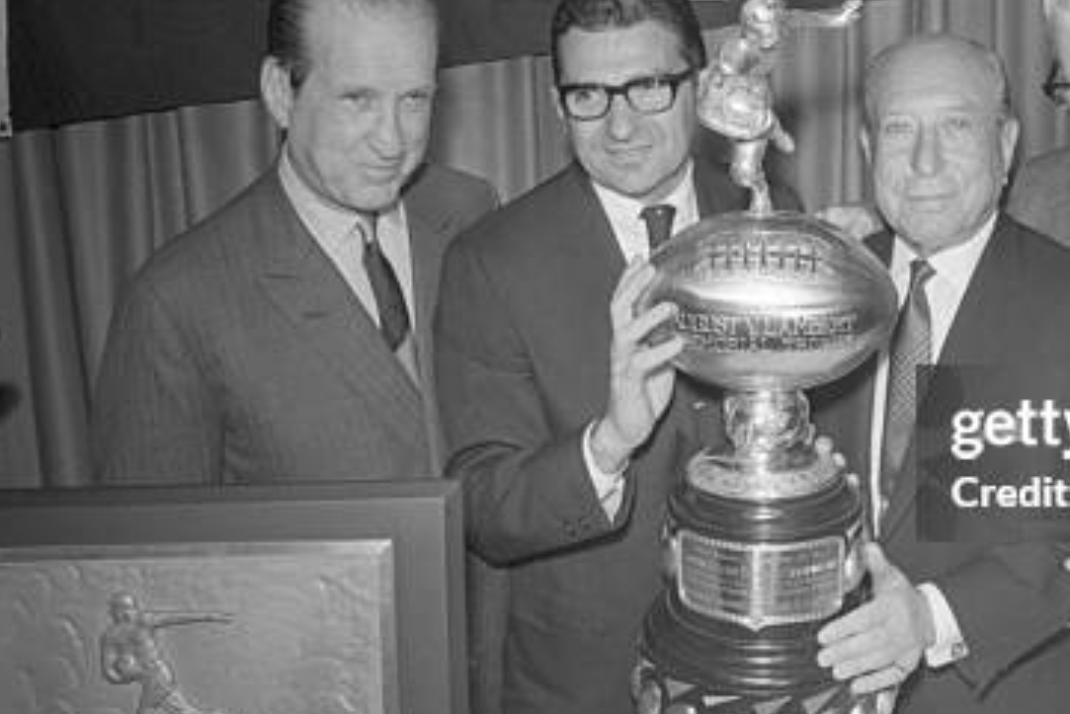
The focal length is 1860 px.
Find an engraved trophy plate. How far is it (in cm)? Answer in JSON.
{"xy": [760, 579], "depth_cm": 157.9}
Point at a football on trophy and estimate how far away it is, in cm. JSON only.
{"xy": [772, 300], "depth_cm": 153.8}
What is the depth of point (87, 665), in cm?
162.5
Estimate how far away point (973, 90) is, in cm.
178.4
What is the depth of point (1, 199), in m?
2.141
